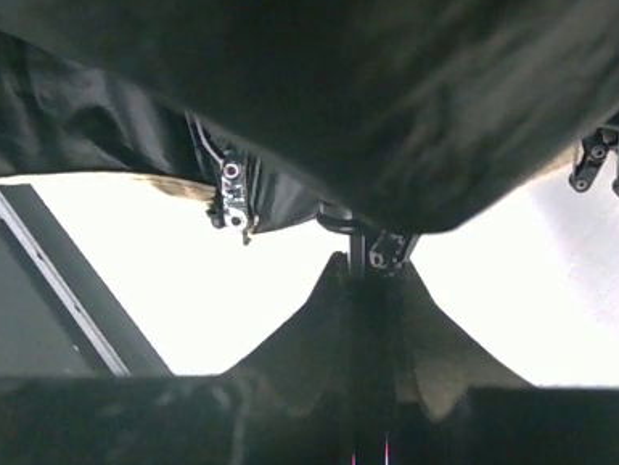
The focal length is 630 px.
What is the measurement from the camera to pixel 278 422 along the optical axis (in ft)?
0.14

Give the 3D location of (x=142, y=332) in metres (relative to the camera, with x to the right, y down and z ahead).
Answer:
(-0.080, 0.048, 0.318)

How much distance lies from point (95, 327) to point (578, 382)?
0.781ft

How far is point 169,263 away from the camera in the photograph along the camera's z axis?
0.31 meters

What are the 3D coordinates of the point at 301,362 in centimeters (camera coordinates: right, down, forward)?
(-0.1, 1.8, 8.7)

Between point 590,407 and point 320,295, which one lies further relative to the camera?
point 320,295

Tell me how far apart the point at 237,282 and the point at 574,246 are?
0.480 ft

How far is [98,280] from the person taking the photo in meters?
0.34

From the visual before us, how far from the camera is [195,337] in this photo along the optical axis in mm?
299

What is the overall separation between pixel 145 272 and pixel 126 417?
0.29m

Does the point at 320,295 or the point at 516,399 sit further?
the point at 320,295

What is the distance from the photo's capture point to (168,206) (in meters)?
0.31

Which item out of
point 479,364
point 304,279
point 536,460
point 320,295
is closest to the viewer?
point 536,460

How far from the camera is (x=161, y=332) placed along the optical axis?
310mm

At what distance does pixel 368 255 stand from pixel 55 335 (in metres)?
0.28

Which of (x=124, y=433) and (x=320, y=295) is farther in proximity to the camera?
(x=320, y=295)

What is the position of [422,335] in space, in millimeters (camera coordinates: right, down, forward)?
(17, 15, 94)

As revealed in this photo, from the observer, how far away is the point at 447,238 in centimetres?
23.0

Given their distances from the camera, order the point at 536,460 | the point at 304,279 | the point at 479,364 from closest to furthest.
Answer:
the point at 536,460 → the point at 479,364 → the point at 304,279

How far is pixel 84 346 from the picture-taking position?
1.116 ft

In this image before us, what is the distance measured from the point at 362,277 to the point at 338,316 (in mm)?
17

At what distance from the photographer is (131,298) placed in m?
0.32
